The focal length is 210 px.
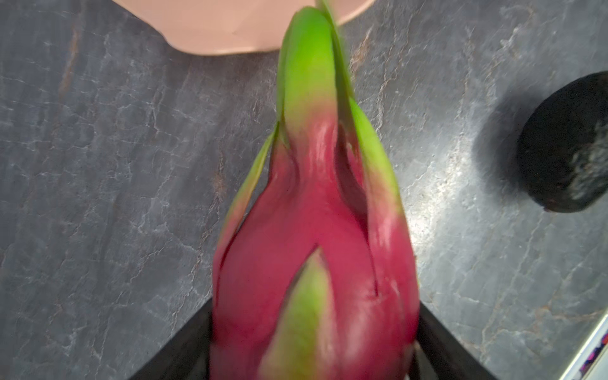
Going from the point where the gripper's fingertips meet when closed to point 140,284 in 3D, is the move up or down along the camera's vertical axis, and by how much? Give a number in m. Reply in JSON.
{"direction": "down", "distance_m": 0.035}

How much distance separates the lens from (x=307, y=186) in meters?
0.074

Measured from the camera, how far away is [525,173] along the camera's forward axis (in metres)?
0.169

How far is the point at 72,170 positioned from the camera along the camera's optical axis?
7.89 inches

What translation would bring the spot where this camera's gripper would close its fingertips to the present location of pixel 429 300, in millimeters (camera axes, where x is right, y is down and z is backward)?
(111, 45, -98)

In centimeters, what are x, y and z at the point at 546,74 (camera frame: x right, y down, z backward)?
(20.4, -9.0, -18.2)

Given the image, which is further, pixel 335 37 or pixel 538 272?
pixel 538 272

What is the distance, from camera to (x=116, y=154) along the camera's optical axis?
7.80 inches

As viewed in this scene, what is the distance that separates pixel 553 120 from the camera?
0.495ft

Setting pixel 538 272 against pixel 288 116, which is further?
pixel 538 272

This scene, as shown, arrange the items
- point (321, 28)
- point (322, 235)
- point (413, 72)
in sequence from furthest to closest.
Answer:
point (413, 72), point (321, 28), point (322, 235)

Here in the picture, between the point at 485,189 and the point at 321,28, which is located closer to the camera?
the point at 321,28

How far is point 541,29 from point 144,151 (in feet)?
1.190

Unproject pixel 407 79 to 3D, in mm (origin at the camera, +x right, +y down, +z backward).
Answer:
(88, -88, -186)

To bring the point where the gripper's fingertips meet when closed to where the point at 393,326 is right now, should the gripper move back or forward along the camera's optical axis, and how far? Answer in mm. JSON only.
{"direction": "back", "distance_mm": 31}

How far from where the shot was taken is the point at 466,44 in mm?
183

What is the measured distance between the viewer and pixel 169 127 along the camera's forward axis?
0.195 m

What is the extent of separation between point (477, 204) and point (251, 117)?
0.213 m

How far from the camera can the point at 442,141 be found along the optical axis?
187mm

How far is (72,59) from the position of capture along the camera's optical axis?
0.644ft

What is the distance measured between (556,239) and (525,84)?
0.130 m

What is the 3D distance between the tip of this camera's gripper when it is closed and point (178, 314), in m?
0.173

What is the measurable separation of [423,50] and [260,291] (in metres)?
0.217

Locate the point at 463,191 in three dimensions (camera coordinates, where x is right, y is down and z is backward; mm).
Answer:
(137, 3, -188)

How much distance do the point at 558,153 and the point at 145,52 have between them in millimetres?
336

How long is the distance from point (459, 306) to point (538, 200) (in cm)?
10.3

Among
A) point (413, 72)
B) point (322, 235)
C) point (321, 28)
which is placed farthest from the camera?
point (413, 72)
